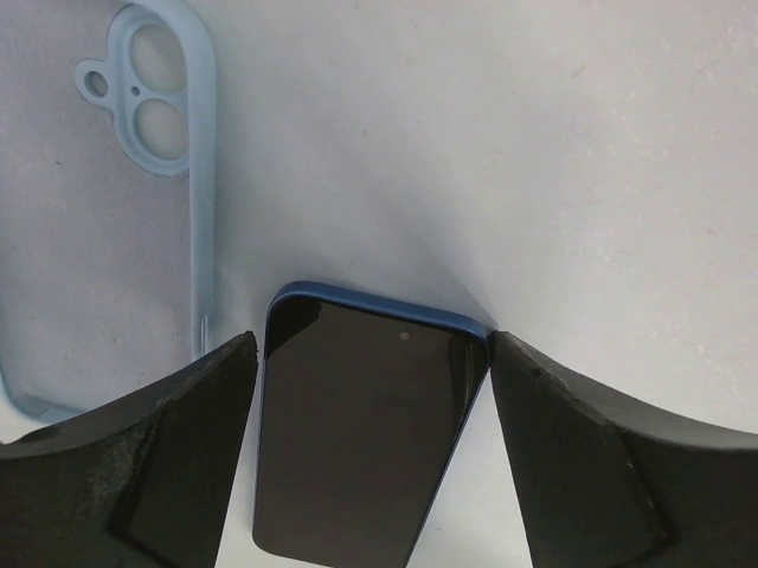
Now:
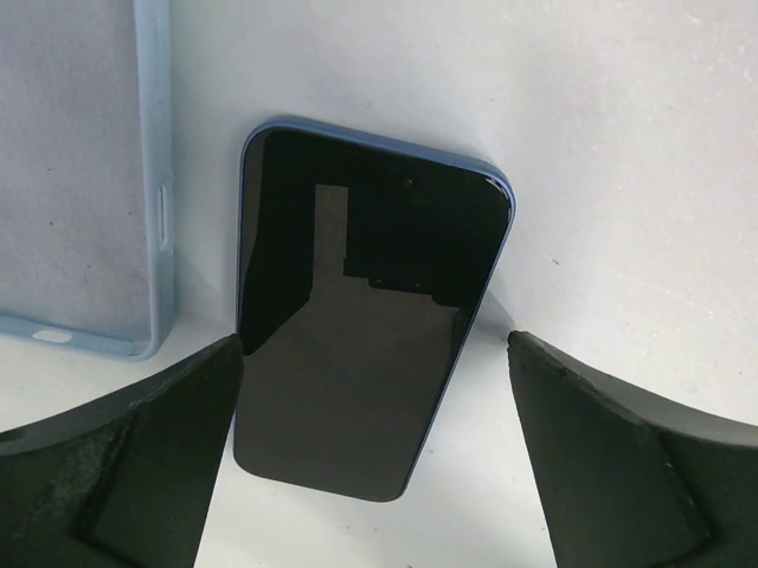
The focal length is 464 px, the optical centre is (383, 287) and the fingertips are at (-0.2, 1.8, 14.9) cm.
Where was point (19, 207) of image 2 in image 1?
[90, 328]
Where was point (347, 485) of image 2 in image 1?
[353, 562]
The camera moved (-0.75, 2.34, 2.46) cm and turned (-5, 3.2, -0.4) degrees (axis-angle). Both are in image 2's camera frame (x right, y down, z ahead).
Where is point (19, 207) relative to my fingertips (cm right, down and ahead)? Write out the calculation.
Match in image 1: (90, 328)
Lens distortion: small
Without the rotation = (90, 328) rotated by (5, -3.2, 0.4) degrees = (53, 286)
Parallax in y = 286 − 207 = 79 px
Pixels from centre = 286 − 287 = -1 px
Depth = (focal length × move down − pixels from centre × move ahead) ÷ parallax = (464 × 2.34 − (-1) × 2.46) ÷ 79 = (1085.76 − (-2.46)) ÷ 79 = 1088.22 ÷ 79 = 13.8 cm
Right of the camera ≈ -11.0 cm
Down from the camera ≈ -2.4 cm
From the fingertips = (right, down, depth) − fingertips = (-11.0, -2.4, 13.8) − (-0.2, 1.8, 14.9) = (-10.8, -4.2, -1.1) cm
Between the fingers? no
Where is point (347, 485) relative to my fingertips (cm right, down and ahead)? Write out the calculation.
Match in image 1: (353, 562)
Lens distortion: small
Without the rotation = (353, 562) rotated by (5, -3.2, 0.4) degrees = (327, 511)
Parallax in y = 511 − 485 = 26 px
Pixels from centre = 511 − 287 = 224 px
Depth = (focal length × move down − pixels from centre × move ahead) ÷ parallax = (464 × 2.34 − 224 × 2.46) ÷ 26 = (1085.76 − 551.04) ÷ 26 = 534.72 ÷ 26 = 20.6 cm
Right of the camera = (x − centre x) × depth ÷ focal length = (347 − 383) × 20.6 ÷ 464 = -1.6 cm
Down from the camera = (y − centre y) × depth ÷ focal length = (485 − 287) × 20.6 ÷ 464 = 8.8 cm
From the fingertips = (right, down, depth) − fingertips = (-1.6, 8.8, 20.6) − (-0.2, 1.8, 14.9) = (-1.4, 7.0, 5.7) cm
Between the fingers? no
